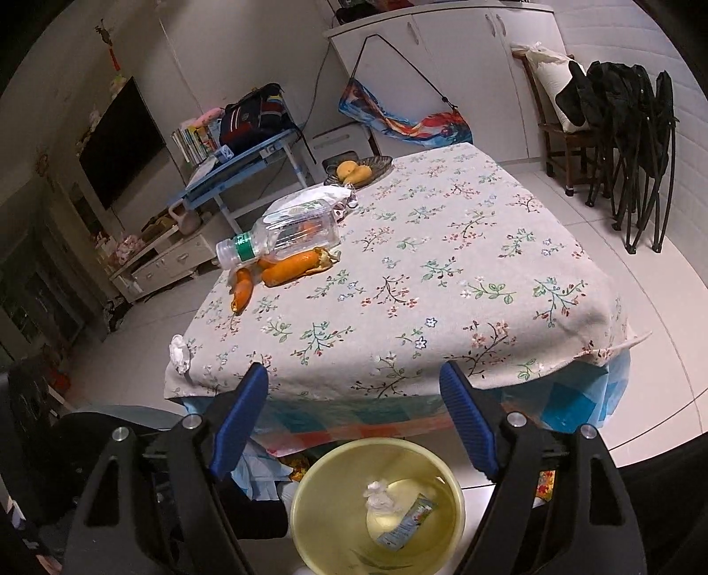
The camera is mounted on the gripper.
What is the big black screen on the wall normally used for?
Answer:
Watching TV shows and videos
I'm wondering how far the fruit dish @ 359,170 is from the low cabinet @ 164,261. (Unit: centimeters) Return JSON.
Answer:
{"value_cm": 187.6}
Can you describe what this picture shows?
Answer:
A gripper's two blue-padded jaws reach toward a table with a flowered cloth, on which lie a clear bottle, some orange vegetables and a dish of yellowish fruit, in a white-tiled room with cabinets, a small desk and a wall-mounted screen.
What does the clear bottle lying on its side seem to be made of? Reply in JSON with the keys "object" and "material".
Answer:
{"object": "bottle", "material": "plastic"}
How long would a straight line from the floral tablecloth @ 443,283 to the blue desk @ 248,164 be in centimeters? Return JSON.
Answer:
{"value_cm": 123.3}
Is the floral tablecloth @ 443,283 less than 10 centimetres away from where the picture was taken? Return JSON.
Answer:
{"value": false}
